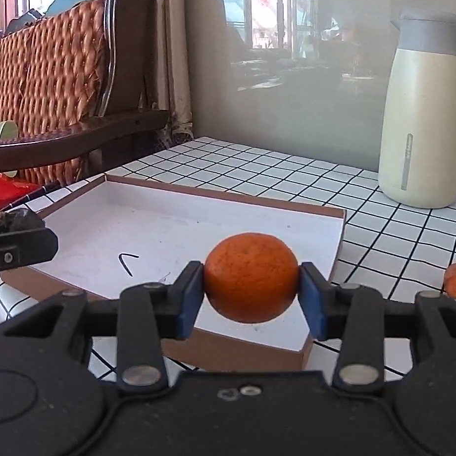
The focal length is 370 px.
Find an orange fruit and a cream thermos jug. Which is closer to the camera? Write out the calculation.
Orange fruit: pixel (250, 272), depth ≈ 12.4 cm
Cream thermos jug: pixel (427, 126), depth ≈ 44.2 cm
Comparison: 12.4 < 44.2
Answer: orange fruit
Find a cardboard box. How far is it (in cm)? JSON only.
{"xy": [124, 231], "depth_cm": 43.6}
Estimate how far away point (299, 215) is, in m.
0.409
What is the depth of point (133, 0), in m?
0.719
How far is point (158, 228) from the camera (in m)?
0.441
